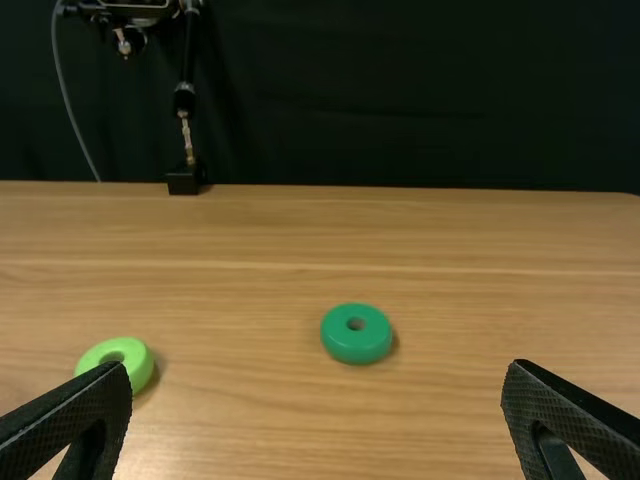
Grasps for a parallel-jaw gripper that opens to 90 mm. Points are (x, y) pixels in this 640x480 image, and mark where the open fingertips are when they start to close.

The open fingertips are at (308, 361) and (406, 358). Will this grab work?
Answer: No

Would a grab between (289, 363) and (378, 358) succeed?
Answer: No

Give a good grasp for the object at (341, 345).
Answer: [[308, 334], [403, 344]]

